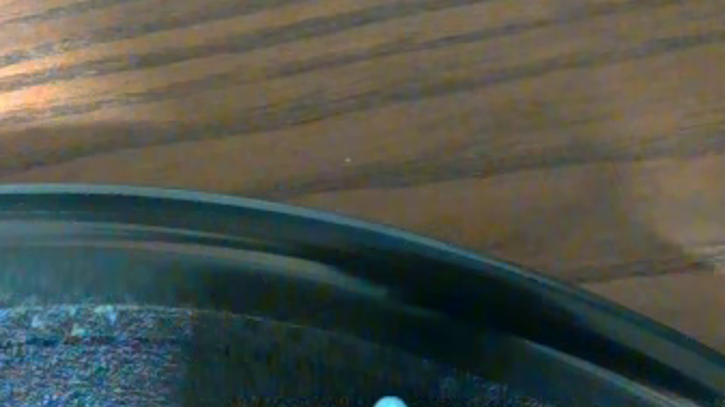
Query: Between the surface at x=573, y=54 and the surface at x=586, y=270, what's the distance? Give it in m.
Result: 0.035 m
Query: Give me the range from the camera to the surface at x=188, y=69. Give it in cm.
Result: 12.0 cm
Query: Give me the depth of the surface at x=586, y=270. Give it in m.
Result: 0.107 m
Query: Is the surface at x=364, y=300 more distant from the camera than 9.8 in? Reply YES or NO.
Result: NO
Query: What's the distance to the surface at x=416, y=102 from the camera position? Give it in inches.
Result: 4.5 in
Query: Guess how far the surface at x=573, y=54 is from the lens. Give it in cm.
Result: 11.2 cm
